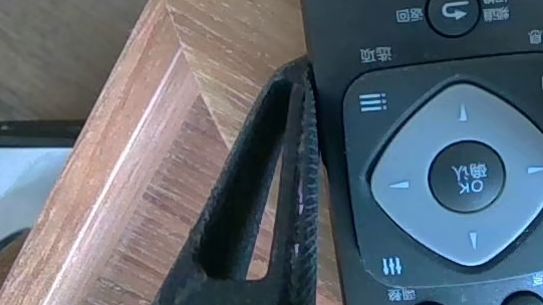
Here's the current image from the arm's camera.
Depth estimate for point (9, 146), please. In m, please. 0.58 metres
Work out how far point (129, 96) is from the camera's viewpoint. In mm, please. 180 millimetres
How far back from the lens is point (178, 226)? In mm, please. 264 millimetres
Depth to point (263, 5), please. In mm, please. 125 millimetres
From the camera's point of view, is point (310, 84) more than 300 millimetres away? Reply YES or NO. NO
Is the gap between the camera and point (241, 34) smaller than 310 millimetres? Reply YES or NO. YES
